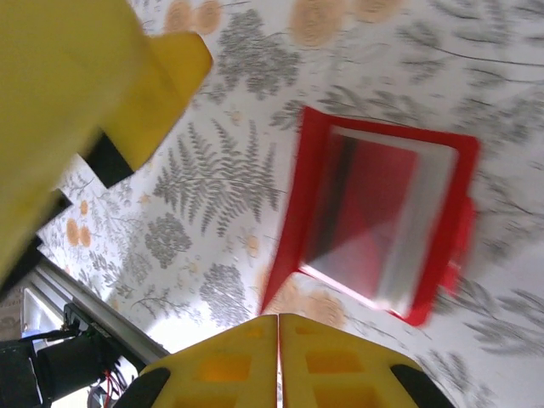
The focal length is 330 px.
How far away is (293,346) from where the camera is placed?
71mm

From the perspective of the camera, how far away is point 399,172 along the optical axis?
0.181 metres

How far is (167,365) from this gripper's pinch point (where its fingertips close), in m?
0.036

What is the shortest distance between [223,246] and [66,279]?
0.350 meters

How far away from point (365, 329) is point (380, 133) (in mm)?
122

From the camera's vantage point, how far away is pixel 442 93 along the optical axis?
0.173m

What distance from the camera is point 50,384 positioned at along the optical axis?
1.185ft

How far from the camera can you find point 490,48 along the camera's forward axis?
0.522ft

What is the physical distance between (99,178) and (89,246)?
13.35 inches

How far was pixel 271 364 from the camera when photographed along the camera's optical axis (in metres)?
0.066

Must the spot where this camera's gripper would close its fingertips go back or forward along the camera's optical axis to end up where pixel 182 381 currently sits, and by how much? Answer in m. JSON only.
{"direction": "back", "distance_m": 0.033}

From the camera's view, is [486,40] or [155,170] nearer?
[486,40]

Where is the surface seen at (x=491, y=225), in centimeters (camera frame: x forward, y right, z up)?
(16.4, 10.8, -1.1)

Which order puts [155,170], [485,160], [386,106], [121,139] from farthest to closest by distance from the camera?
[155,170] → [386,106] → [485,160] → [121,139]

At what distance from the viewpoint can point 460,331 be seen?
0.176 metres

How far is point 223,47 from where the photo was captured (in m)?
0.266

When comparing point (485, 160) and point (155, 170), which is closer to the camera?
point (485, 160)

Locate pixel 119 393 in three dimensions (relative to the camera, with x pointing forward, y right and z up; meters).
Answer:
(0.395, -0.187, -0.229)

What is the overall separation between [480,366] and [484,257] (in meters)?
0.058

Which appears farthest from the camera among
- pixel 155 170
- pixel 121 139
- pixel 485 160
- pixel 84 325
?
pixel 84 325

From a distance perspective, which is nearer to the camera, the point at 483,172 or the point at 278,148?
the point at 483,172

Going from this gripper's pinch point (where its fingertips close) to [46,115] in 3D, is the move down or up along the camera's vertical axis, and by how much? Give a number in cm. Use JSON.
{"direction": "up", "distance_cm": 4.5}

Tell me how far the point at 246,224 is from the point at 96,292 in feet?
0.960

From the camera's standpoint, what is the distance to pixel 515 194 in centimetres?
15.7

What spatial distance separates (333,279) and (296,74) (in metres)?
0.139

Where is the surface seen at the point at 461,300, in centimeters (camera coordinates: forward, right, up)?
(17.4, 9.9, -5.1)

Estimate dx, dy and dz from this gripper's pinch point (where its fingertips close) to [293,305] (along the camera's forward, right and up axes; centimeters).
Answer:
(14.8, 1.3, -3.8)
